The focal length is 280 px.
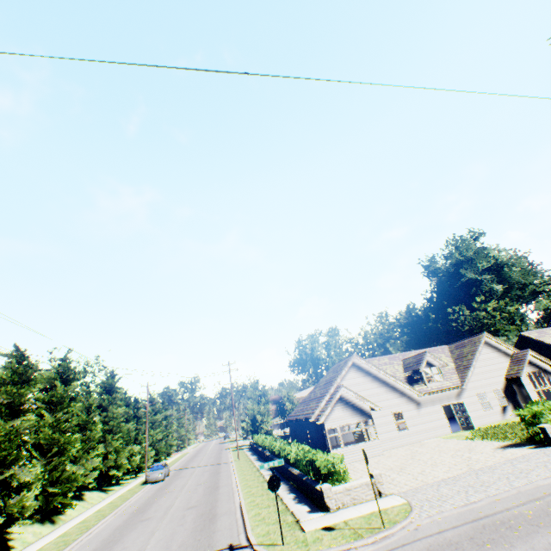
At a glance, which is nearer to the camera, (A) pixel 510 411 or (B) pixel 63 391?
(B) pixel 63 391

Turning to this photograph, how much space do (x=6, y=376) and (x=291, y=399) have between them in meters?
40.9

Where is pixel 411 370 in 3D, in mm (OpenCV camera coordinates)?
(13289, 9323, 27000)

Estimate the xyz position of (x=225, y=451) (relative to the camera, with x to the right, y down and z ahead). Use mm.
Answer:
(-8906, 31674, 49562)

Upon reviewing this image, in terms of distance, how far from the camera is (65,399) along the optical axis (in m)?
22.3

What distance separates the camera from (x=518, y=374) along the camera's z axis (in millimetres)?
25844

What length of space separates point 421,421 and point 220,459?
95.5ft

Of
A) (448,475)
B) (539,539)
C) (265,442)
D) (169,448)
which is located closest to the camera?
(539,539)

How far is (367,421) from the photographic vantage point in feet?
76.0

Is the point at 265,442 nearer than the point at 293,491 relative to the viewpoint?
No

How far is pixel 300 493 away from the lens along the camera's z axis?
1515cm

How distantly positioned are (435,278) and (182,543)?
78.9 metres

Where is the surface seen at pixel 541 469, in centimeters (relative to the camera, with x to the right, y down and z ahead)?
(1131, 827, 1173)

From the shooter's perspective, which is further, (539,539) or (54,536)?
(54,536)

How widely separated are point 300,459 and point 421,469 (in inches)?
288

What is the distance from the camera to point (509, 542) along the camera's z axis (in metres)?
7.36

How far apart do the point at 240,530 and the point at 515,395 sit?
1122 inches

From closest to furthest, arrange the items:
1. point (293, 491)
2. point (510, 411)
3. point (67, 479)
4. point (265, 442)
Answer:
point (293, 491) → point (67, 479) → point (510, 411) → point (265, 442)

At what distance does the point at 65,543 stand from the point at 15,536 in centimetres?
445

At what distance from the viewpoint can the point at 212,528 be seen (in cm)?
1302

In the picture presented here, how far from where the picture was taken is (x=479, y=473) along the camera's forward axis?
12.8 metres

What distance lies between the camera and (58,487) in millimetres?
20141

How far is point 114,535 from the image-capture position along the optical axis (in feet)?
49.2
